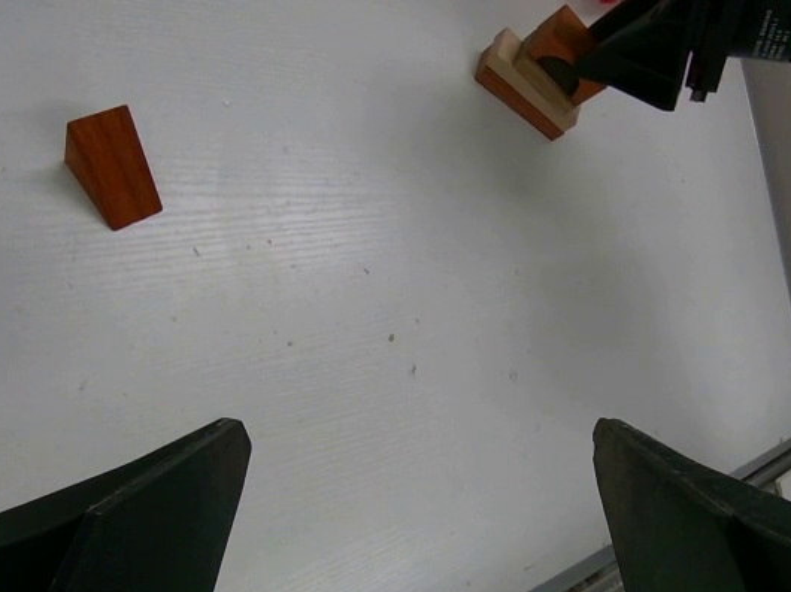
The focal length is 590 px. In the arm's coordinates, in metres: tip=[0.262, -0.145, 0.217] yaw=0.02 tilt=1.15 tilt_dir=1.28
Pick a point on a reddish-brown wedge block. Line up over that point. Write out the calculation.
Reddish-brown wedge block: pixel (105, 157)
Spot straight below the gripper: (222, 448)
Gap right in the picture ≈ -0.069 m
Gap up in the picture ≈ 0.137 m
Picture right, in the arm's axes = (cos(yaw), sin(yaw)) = (cos(0.02), sin(0.02)) = (1.000, 0.020)
Picture up, in the arm's axes = (-sin(yaw), cos(yaw)) = (-0.020, 1.000)
Move = gap right × picture right + gap up × picture up = -0.069 × (1.000, 0.020) + 0.137 × (-0.020, 1.000) = (-0.072, 0.136) m
Target = tip + move = (0.262, -0.145) + (-0.072, 0.136) = (0.190, -0.009) m
Distance to move = √((-0.072)² + 0.136²) = 0.154 m
Lined up already (within 0.02 m)? 0.154 ≥ 0.02, so no
